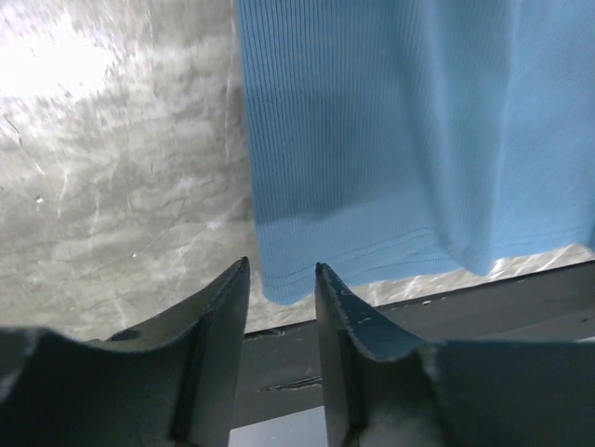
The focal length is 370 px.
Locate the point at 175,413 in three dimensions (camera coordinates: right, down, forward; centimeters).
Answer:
(-2.1, 3.3, 6.4)

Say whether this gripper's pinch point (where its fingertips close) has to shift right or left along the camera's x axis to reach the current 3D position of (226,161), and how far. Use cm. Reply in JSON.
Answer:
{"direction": "left", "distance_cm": 2.3}

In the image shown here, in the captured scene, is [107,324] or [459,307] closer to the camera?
[107,324]

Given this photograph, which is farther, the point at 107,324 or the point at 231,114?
the point at 107,324

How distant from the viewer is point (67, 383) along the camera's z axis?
38mm

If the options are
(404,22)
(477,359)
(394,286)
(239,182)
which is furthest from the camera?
(394,286)

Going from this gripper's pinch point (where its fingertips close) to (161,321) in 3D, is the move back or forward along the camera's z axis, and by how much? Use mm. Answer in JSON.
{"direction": "back", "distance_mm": 65}

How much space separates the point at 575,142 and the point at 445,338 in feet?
0.565

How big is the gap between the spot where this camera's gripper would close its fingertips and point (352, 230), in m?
0.052

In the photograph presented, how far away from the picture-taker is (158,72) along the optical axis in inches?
4.79

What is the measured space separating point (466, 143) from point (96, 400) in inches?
6.33

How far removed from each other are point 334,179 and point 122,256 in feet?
0.340

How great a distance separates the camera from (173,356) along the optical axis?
6.0cm

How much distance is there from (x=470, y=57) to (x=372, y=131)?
4.6cm

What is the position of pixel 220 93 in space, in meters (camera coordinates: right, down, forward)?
(-0.027, -0.048, 0.131)

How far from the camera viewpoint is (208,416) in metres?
0.085

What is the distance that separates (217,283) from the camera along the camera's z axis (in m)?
0.115

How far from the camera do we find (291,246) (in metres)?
0.181

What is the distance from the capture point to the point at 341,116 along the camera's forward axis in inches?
5.80

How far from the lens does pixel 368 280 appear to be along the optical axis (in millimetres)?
212

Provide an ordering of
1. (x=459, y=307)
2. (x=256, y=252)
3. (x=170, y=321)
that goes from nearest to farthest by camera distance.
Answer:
1. (x=170, y=321)
2. (x=256, y=252)
3. (x=459, y=307)

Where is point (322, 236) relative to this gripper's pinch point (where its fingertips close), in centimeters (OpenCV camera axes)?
(1.9, -1.3, 3.3)

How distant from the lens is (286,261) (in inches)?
7.32

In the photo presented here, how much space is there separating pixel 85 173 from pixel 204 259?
6.6cm

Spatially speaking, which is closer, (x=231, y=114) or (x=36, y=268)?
(x=231, y=114)

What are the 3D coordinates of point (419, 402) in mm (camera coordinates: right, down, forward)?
(12, 17, 35)

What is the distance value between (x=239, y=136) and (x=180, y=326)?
8.5cm
